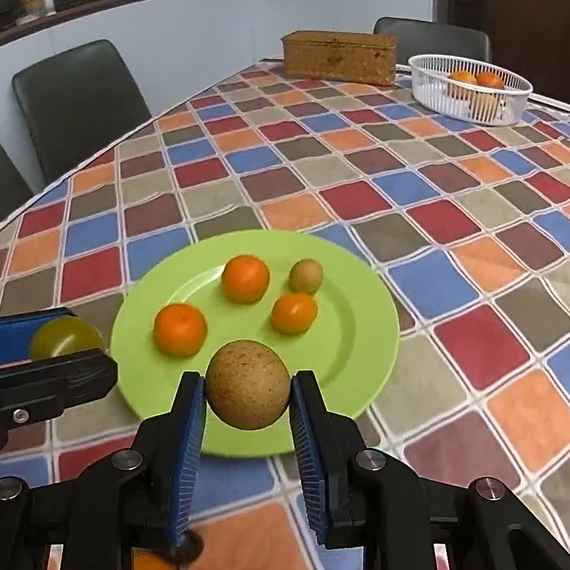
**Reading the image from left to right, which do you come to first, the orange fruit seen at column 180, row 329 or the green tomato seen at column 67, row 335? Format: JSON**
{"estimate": "the green tomato"}

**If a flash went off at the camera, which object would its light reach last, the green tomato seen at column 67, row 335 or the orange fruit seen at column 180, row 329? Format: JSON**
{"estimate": "the orange fruit"}

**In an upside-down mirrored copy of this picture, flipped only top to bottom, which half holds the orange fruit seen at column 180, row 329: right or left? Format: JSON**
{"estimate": "left"}

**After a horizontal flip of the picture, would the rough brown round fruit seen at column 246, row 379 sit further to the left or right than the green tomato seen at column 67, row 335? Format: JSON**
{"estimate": "left"}

